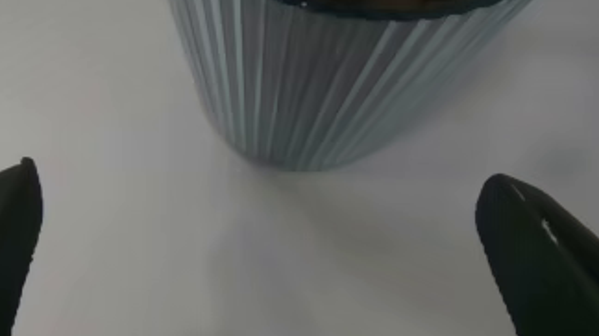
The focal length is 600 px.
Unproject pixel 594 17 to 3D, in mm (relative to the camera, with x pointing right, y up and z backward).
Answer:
(99, 51, -225)

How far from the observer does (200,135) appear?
19.6 centimetres

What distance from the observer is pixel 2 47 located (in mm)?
196

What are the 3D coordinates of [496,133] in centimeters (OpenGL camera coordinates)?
(6.3, 1.1, -20.9)

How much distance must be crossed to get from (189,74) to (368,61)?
10.4cm

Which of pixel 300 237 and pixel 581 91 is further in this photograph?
pixel 581 91

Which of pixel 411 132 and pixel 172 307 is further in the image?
pixel 411 132

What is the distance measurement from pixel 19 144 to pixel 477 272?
15.2cm

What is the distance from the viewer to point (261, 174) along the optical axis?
0.20 meters

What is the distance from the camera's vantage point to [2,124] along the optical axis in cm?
18.9

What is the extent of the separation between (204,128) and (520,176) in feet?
0.34

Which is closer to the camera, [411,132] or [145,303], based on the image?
[145,303]

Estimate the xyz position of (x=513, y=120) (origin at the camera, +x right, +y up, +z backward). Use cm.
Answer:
(6.9, 1.5, -21.1)

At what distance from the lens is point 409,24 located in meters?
0.10

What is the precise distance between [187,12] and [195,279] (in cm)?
9.0

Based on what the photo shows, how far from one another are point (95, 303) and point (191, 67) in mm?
78

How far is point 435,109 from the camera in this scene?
20.8 cm

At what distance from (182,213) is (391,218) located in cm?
6.6

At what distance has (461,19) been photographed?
100mm

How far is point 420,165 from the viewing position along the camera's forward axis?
0.20m

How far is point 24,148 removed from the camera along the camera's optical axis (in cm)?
18.7
